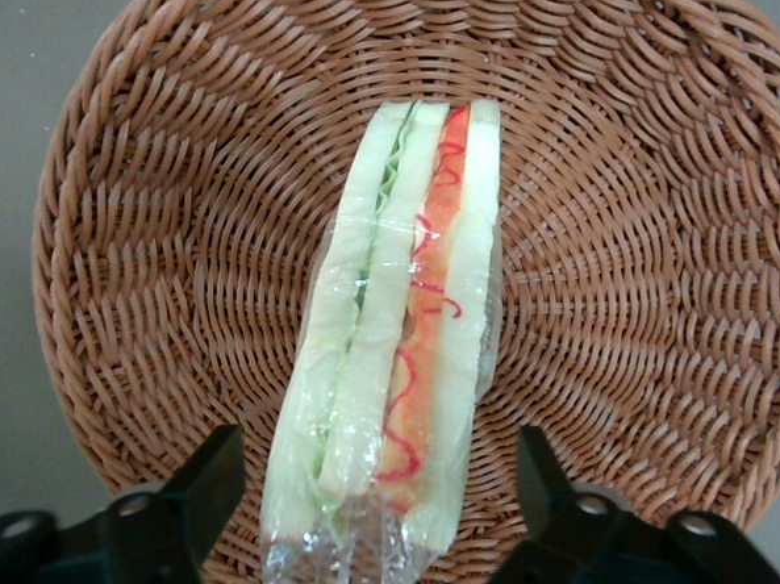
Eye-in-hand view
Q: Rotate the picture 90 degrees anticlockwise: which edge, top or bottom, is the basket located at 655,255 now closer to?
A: top
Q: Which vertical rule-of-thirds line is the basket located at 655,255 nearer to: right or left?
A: right
